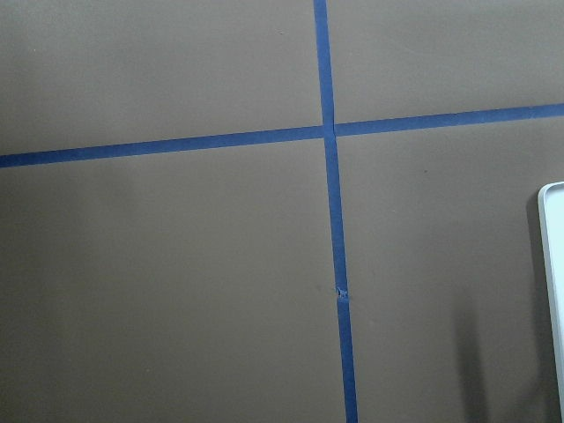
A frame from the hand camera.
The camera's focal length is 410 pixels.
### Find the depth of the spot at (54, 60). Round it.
33 cm

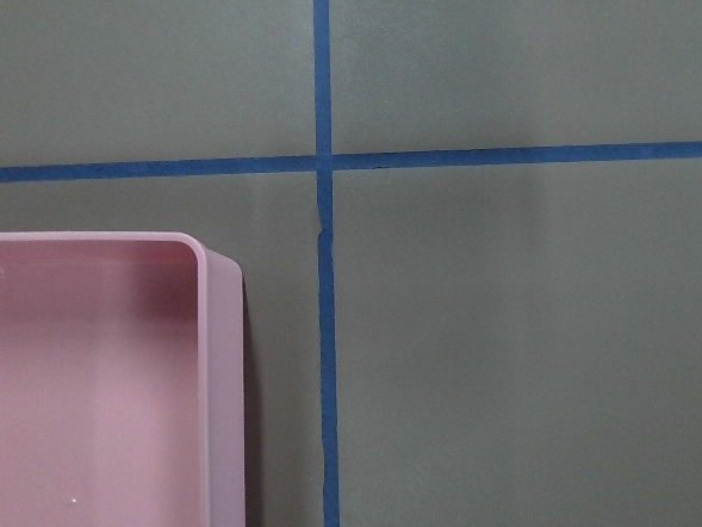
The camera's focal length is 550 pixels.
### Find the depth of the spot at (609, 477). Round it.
35 cm

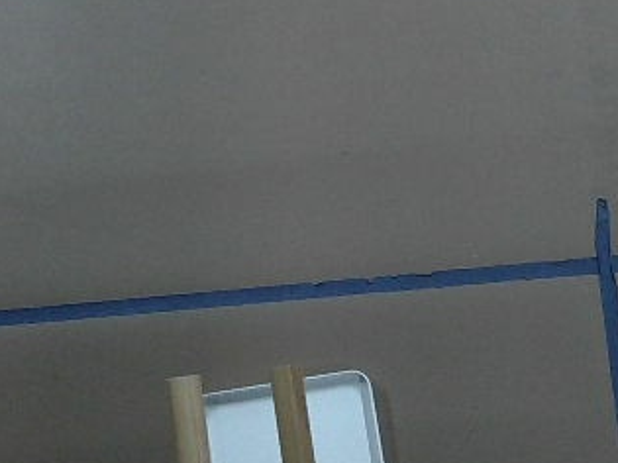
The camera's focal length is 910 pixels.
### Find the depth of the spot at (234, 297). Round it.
54 cm

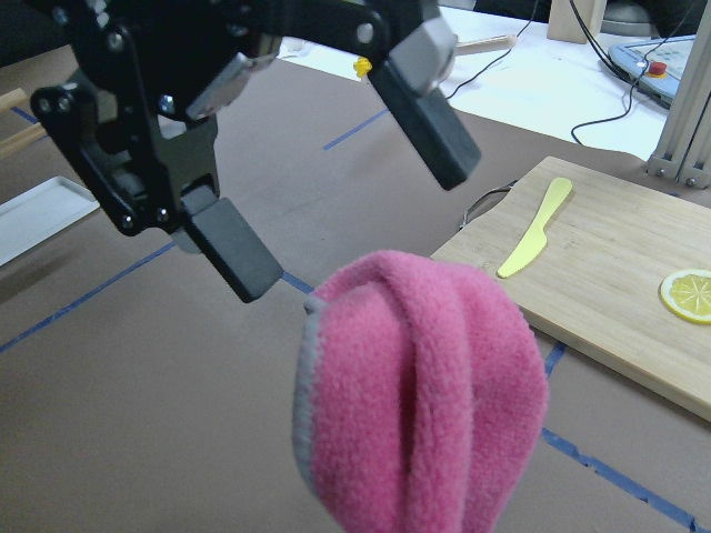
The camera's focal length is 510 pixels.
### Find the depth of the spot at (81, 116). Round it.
20 cm

